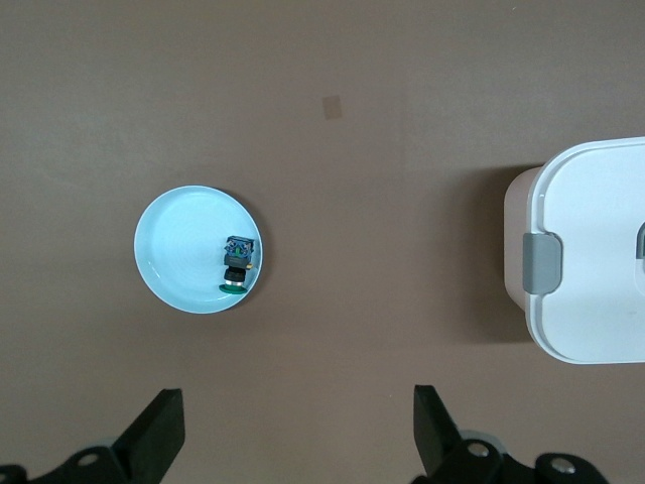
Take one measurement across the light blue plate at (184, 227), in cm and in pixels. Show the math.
Physical size ≈ 18.4 cm
Edge pixels: (198, 186), (198, 313)
Size in pixels = 313 - 186 = 127 px
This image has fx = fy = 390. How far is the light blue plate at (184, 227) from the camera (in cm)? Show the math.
Depth = focal length × physical size / size in pixels = 390 × 18.4 / 127 = 56.5 cm
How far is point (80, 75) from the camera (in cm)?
53.9
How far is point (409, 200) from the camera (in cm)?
54.8
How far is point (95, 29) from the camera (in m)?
0.53
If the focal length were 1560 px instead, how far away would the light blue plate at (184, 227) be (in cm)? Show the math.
Depth = focal length × physical size / size in pixels = 1560 × 18.4 / 127 = 226.0 cm
